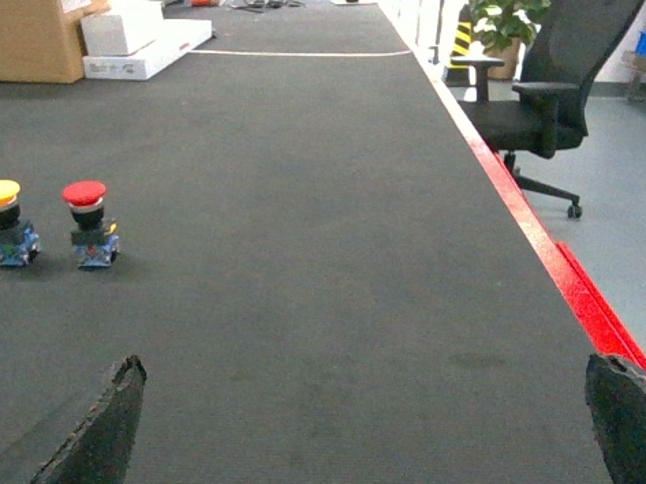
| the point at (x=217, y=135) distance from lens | 88.0 centimetres |
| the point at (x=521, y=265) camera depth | 55.2 centimetres |
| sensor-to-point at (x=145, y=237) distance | 57.3 centimetres |
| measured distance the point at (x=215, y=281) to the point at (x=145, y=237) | 11.7 centimetres |
